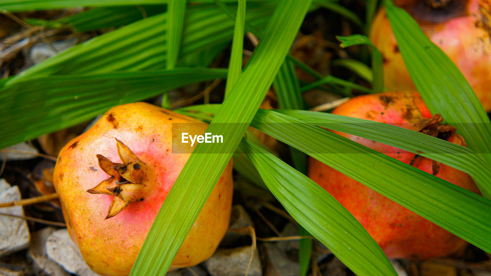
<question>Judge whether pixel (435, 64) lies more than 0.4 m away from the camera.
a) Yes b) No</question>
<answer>b)</answer>
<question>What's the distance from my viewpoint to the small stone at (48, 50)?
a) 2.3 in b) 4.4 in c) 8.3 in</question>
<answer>c)</answer>
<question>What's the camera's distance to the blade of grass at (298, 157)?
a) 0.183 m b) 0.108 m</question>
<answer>a)</answer>
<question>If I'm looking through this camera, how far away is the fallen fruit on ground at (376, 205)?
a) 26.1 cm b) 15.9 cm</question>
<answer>b)</answer>
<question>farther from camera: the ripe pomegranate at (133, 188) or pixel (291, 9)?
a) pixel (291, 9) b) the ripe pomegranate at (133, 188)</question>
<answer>a)</answer>
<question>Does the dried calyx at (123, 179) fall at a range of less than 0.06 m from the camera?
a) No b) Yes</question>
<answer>a)</answer>
